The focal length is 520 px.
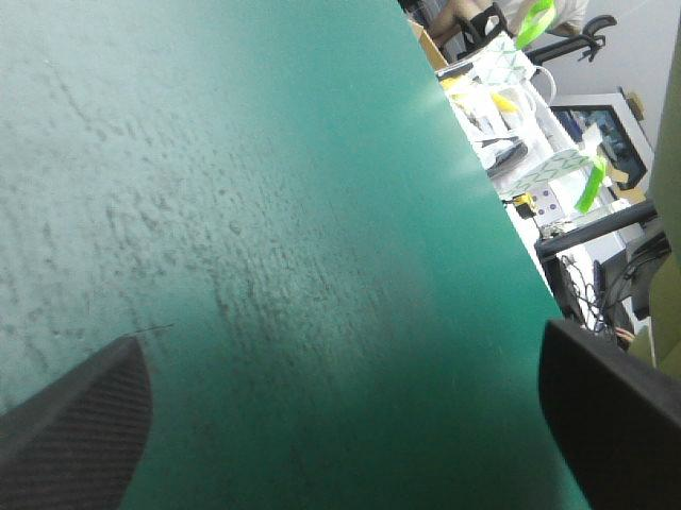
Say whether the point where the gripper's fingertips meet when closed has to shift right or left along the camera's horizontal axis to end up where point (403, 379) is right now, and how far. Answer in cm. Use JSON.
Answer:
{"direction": "right", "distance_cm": 4.7}

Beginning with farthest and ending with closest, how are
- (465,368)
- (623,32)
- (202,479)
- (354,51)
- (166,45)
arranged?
(623,32)
(354,51)
(465,368)
(166,45)
(202,479)

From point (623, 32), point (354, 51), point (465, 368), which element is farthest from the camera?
point (623, 32)

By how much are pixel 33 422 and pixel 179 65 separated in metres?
0.306

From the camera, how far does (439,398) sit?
15.77 inches

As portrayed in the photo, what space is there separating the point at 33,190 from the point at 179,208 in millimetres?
76

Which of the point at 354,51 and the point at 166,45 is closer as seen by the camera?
the point at 166,45

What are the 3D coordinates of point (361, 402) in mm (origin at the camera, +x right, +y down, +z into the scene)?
(16, 110, 333)

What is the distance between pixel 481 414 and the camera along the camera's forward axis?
43.4 centimetres

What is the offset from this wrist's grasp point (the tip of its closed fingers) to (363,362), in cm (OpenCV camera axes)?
(1.7, 5.9, 23.4)

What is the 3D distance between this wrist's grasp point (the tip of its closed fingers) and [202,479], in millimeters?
147

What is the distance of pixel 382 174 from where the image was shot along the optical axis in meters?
0.521

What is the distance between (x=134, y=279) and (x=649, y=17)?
3427 mm

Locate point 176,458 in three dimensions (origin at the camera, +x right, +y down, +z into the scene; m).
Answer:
(-0.068, 0.098, 0.225)

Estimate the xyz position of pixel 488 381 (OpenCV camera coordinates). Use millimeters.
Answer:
(137, 138, 474)

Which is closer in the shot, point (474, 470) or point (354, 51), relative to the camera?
point (474, 470)

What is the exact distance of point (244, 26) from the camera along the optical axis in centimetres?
44.2

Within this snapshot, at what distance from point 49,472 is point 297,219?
0.294 m

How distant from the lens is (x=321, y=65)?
20.86 inches

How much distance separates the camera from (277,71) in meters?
0.451

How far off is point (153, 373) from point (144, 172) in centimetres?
10.9

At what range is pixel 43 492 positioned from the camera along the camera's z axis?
0.080 metres

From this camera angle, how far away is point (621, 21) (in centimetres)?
296.7

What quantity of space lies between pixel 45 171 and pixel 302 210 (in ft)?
0.588

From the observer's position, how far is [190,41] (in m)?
0.373

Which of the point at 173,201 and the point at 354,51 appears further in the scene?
the point at 354,51

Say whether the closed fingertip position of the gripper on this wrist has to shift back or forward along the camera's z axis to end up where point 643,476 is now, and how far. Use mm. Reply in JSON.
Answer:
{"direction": "back", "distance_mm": 37}
